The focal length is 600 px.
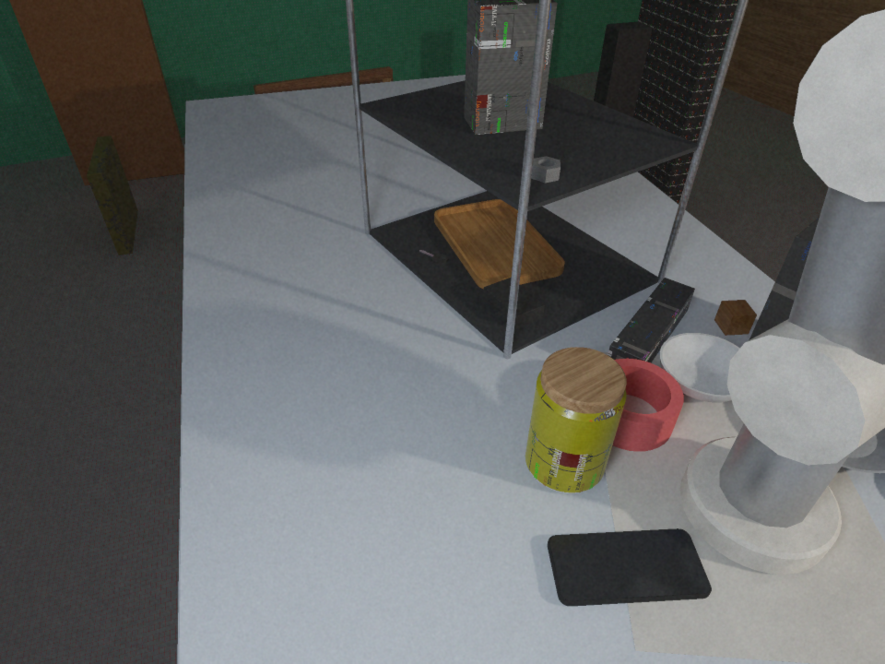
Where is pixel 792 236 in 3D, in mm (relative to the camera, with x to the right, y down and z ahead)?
(1590, -434, 2749)

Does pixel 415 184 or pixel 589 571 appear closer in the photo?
pixel 589 571

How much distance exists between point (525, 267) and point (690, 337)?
272 millimetres

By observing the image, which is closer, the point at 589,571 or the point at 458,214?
the point at 589,571

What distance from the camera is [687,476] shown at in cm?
62.2

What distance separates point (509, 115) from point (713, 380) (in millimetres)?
435

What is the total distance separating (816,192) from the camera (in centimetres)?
307.9

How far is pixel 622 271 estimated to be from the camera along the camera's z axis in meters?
0.948

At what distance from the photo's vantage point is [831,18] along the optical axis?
11.493 ft

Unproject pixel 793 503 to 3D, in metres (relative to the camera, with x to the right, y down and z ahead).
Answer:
(0.319, 0.156, 0.550)

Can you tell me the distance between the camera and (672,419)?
0.664 m

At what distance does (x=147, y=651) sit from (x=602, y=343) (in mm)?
1250

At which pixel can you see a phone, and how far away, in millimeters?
(627, 567), 570 millimeters

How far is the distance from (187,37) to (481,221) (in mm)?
2960

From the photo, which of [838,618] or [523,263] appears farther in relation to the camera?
[523,263]

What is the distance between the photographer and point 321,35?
11.577 feet

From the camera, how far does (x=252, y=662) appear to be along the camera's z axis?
1.677 feet

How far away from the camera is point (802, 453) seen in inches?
18.95
